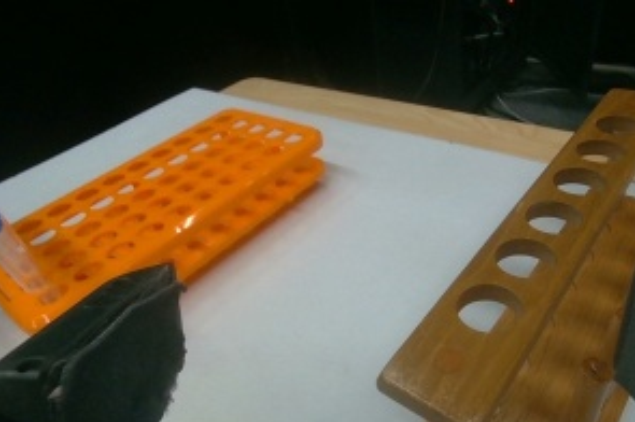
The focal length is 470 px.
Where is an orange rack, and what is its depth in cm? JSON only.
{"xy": [181, 201], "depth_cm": 32.4}
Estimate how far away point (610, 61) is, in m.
1.924
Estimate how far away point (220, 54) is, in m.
1.431
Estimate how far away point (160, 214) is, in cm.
31.5
